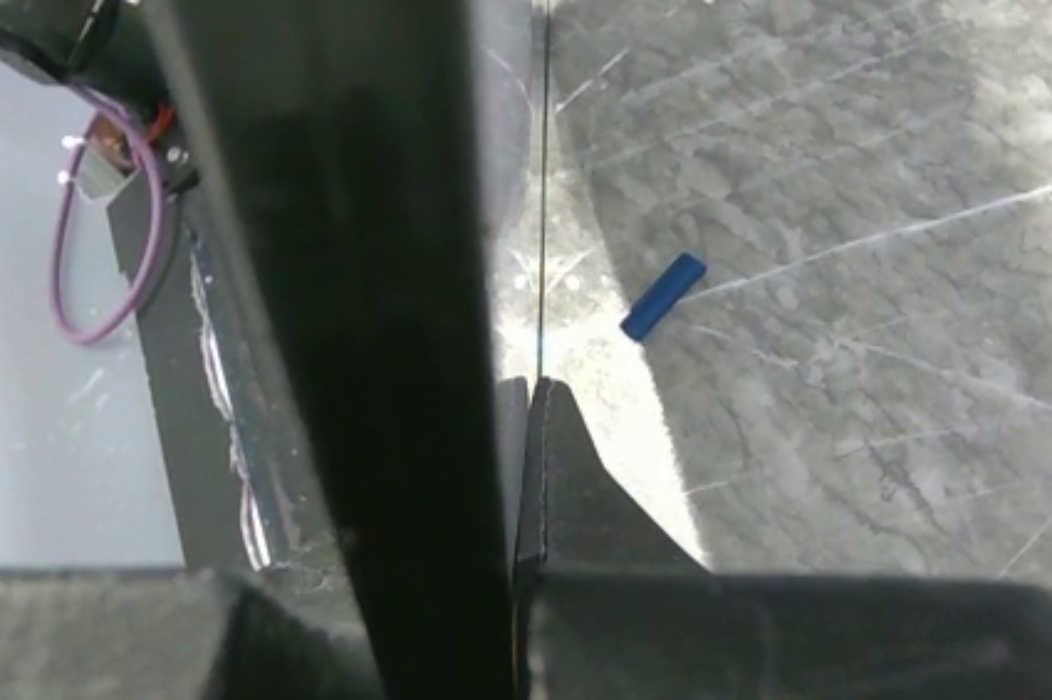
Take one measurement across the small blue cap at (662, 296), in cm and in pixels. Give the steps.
Actual size ≈ 4.2 cm
Edge pixels: (627, 335), (697, 258)
Size in the image = √((697 − 627)² + (335 − 258)²) = 104 px
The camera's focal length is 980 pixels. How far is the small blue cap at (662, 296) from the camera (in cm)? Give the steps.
Distance = focal length × actual size / size in the image = 980 × 4.2 / 104 = 39.6 cm
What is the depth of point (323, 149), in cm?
4.9
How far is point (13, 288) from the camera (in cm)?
69.0
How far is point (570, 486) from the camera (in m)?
0.10
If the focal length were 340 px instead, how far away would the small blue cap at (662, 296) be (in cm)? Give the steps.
Distance = focal length × actual size / size in the image = 340 × 4.2 / 104 = 13.7 cm
